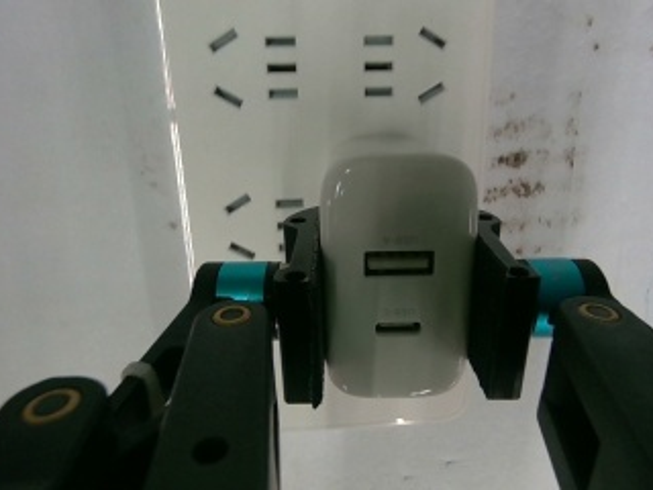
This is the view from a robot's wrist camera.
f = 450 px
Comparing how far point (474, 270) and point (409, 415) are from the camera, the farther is point (409, 415).
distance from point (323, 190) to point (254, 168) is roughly 3.5 cm
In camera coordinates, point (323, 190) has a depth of 9.3 cm.
